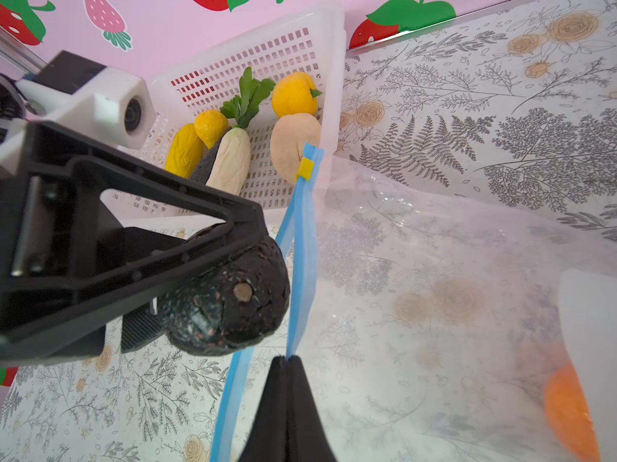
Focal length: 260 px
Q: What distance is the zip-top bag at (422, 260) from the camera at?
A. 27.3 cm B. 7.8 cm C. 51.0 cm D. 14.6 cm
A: A
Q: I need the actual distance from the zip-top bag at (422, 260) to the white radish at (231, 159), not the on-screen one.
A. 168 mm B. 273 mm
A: B
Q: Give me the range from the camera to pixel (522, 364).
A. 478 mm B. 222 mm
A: B
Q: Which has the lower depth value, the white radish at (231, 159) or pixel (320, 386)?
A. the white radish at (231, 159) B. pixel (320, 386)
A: B
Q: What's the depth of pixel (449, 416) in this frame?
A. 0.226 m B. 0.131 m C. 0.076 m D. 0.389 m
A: A
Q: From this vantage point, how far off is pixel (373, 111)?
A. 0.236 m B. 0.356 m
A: B
